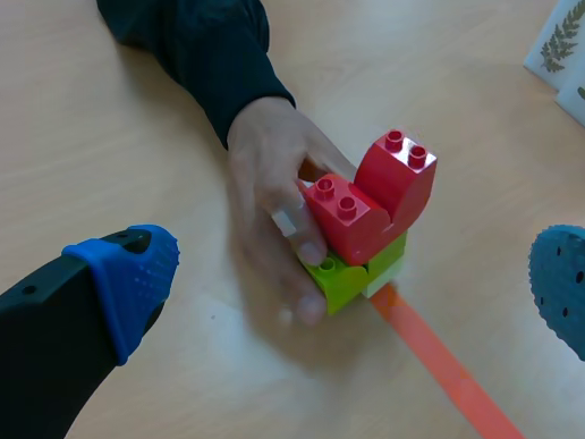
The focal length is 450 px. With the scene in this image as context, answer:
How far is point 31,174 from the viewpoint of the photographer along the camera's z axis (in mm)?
337

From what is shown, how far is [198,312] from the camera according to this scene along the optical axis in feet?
0.911

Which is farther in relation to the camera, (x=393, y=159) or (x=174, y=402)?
(x=174, y=402)

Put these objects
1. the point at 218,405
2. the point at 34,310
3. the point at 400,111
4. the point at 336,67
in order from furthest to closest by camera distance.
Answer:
the point at 336,67 > the point at 400,111 > the point at 218,405 > the point at 34,310

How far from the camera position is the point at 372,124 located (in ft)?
1.234

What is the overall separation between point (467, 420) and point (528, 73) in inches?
13.61

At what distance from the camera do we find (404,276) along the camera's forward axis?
295 millimetres

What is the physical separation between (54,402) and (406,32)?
1.535 ft

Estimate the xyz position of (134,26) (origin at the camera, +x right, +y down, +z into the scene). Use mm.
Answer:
(-130, -160, 376)

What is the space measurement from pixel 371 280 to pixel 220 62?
0.190m

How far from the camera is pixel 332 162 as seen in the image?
0.272 meters

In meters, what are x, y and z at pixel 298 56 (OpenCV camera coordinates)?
(0.006, -0.156, 0.426)

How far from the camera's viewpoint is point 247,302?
28.2 cm

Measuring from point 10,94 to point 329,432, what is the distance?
1.204 feet

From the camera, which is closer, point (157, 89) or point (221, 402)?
point (221, 402)

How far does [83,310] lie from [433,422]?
0.219 m

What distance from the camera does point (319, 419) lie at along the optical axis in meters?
0.243

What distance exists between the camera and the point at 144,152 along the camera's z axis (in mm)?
351

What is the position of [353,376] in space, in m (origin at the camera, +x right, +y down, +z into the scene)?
(0.035, 0.091, 0.256)

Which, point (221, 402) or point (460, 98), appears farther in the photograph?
point (460, 98)

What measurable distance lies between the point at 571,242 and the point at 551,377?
0.701 ft

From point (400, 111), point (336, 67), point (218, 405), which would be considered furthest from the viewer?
point (336, 67)

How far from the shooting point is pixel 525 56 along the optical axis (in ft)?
1.451
